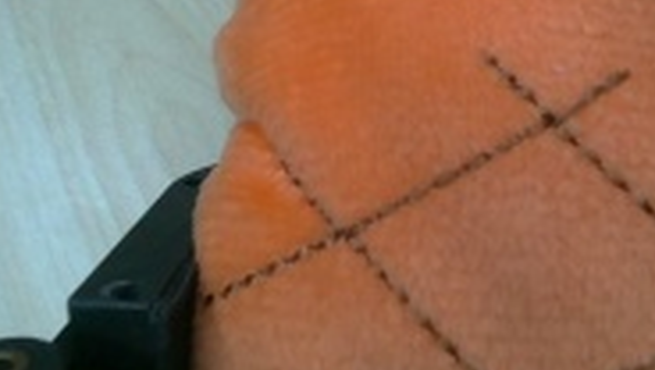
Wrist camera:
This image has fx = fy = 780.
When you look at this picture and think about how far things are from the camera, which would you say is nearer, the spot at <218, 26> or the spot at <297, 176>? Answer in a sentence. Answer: I'd say the spot at <297, 176>.
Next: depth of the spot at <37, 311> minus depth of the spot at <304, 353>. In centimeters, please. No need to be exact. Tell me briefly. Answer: 8 cm farther.
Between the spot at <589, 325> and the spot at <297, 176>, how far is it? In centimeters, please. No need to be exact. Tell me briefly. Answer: 3 cm or so.
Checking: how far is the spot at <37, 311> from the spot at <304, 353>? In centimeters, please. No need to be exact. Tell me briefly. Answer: Close to 9 cm.
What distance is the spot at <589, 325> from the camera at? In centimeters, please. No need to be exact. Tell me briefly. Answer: Somewhere near 6 cm.
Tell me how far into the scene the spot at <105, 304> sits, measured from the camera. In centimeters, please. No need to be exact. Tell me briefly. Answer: Around 7 cm.
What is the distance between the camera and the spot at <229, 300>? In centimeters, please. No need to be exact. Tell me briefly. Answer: 7 cm or so.
